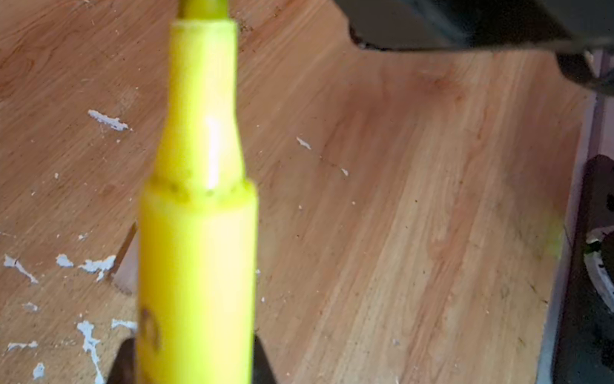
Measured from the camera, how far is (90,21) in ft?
1.10

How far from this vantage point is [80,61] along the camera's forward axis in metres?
0.32

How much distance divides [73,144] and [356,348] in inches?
7.90

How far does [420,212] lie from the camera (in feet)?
1.26

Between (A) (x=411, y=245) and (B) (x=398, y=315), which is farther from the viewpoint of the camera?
(A) (x=411, y=245)

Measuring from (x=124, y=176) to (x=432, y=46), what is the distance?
24.6 cm

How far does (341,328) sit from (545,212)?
7.65 inches

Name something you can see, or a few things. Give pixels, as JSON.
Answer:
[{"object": "slim yellow felt-tip marker", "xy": [199, 252]}]

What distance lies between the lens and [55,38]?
0.32 m

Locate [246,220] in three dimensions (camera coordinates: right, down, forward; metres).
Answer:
(-0.008, 0.003, 0.065)

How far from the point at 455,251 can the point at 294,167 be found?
116 millimetres

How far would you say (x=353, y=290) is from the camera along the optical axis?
337 millimetres

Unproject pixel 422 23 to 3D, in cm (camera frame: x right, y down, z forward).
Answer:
(1.9, -2.7, 8.9)

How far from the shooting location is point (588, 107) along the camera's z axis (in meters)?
0.51

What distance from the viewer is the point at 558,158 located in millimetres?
462

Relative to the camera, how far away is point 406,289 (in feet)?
1.16

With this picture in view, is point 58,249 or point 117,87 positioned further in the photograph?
point 117,87

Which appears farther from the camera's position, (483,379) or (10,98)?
(483,379)
